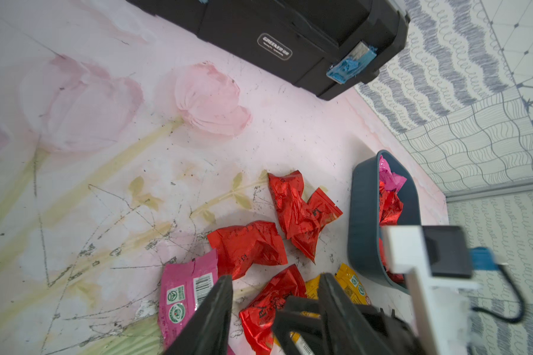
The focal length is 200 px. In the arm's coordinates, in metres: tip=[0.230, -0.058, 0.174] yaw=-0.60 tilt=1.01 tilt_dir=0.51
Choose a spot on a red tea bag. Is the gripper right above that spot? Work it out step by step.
Red tea bag: at (286, 284)
Spot straight below the gripper: (201, 274)
Gap right in the image ≈ 0.111 m
Gap up in the image ≈ -0.015 m
Image right, in the arm's axes = (cos(yaw), sin(yaw)) = (cos(-0.60), sin(-0.60)) = (0.825, -0.565)
Image up, in the arm's axes = (-sin(yaw), cos(yaw)) = (0.565, 0.825)
Move = gap right × image right + gap up × image up = 0.111 × (0.825, -0.565) + (-0.015) × (0.565, 0.825) = (0.083, -0.075) m
New position = tip + move = (0.230, -0.058) + (0.083, -0.075) = (0.313, -0.133) m
Distance to move = √(0.083² + (-0.075)²) = 0.112 m
Lined up (within 0.02 m)? 0.112 ≥ 0.02, so no
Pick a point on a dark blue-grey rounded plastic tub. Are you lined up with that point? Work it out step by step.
Dark blue-grey rounded plastic tub: at (363, 249)
Spot straight below the gripper: (201, 274)
Gap right in the image ≈ 0.259 m
Gap up in the image ≈ 0.026 m
Image right, in the arm's axes = (cos(yaw), sin(yaw)) = (cos(-0.60), sin(-0.60)) = (0.825, -0.565)
Image up, in the arm's axes = (-sin(yaw), cos(yaw)) = (0.565, 0.825)
Move = gap right × image right + gap up × image up = 0.259 × (0.825, -0.565) + 0.026 × (0.565, 0.825) = (0.228, -0.125) m
New position = tip + move = (0.230, -0.058) + (0.228, -0.125) = (0.458, -0.183) m
Distance to move = √(0.228² + (-0.125)²) = 0.260 m
Lined up (within 0.02 m)? 0.260 ≥ 0.02, so no
